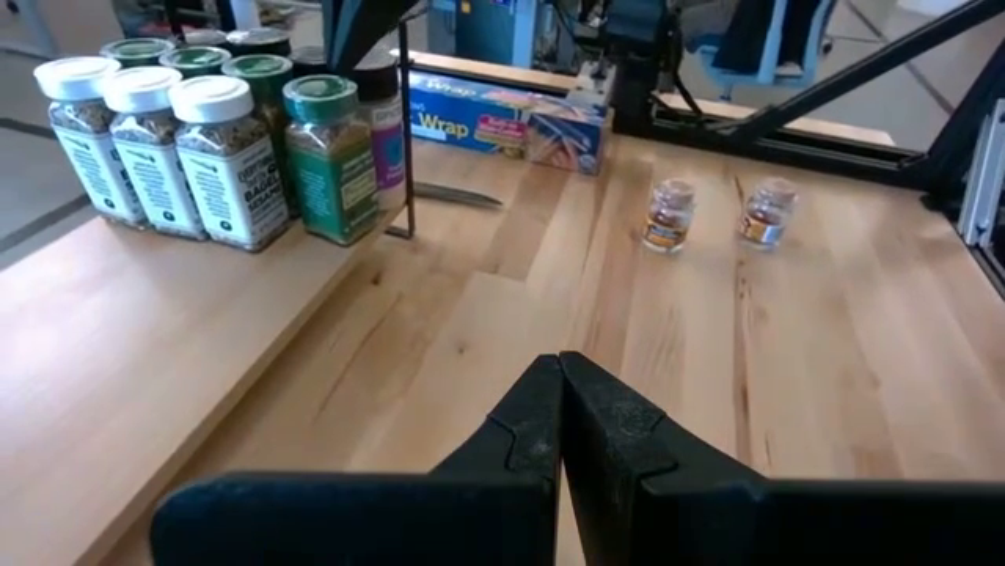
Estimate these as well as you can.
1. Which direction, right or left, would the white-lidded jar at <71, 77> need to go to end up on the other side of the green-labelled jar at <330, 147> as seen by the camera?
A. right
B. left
A.
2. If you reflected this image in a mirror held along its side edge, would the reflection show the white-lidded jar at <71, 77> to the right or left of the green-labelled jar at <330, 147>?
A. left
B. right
B.
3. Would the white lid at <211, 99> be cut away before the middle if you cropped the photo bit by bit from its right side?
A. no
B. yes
A.
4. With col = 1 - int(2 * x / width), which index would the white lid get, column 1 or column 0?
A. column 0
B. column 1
B.
